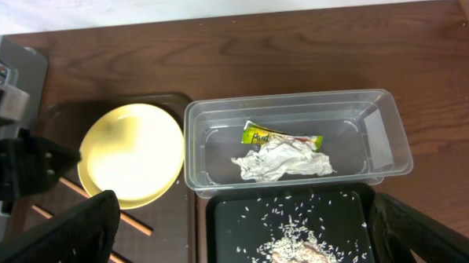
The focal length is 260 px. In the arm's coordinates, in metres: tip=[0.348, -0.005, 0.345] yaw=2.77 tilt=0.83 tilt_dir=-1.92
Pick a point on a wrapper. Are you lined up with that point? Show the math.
Wrapper: at (262, 136)
Where the gripper would land if lowered vertically: (246, 224)
Error right in the picture: about 0.029 m
Error up in the picture: about 0.146 m
Picture right, in the arm's axes = (cos(yaw), sin(yaw)) = (cos(2.77), sin(2.77)) = (-0.932, 0.363)
Picture up, in the arm's axes = (-sin(yaw), cos(yaw)) = (-0.363, -0.932)
Move = error right * picture right + error up * picture up = 0.029 * (-0.932, 0.363) + 0.146 * (-0.363, -0.932) = (-0.080, -0.126) m
New position = tip + move = (0.348, -0.005) + (-0.080, -0.126) = (0.268, -0.131) m
Length of the move = sqrt((-0.080)^2 + (-0.126)^2) = 0.149 m
Lined up (within 0.02 m)? 0.149 >= 0.02, so no
